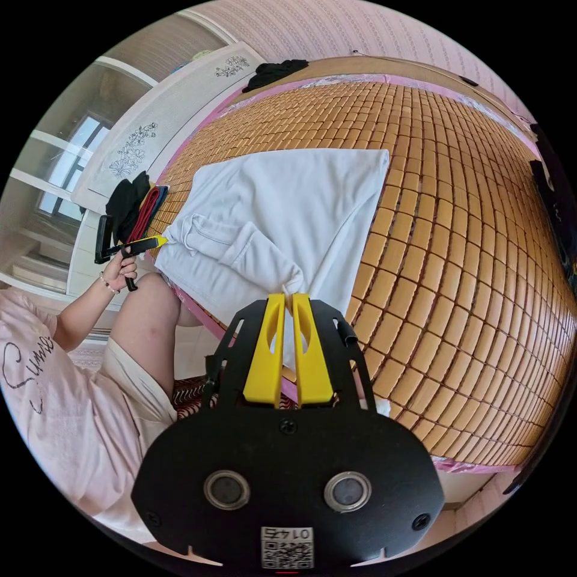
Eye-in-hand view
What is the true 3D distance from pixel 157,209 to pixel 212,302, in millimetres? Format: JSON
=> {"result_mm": 574}
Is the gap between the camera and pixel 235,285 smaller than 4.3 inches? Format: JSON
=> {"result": false}
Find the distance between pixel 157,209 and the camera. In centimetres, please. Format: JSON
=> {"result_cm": 48.1}
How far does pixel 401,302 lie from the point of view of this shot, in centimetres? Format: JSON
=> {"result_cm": 13.7}
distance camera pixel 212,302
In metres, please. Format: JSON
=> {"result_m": 0.231}
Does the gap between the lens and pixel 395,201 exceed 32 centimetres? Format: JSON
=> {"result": false}
